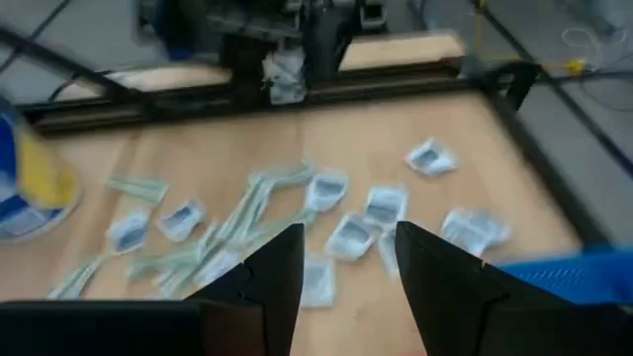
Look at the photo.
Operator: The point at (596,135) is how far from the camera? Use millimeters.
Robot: I'd estimate 1482 mm.
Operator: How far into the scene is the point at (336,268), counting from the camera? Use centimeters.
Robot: Looks like 33.5 cm.
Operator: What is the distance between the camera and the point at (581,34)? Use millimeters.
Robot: That's 1991 mm.
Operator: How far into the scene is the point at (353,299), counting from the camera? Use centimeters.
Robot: 31.5 cm.
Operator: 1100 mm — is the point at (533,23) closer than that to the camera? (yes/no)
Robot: no
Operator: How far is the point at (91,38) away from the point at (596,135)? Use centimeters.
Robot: Around 308.9 cm, point to point.
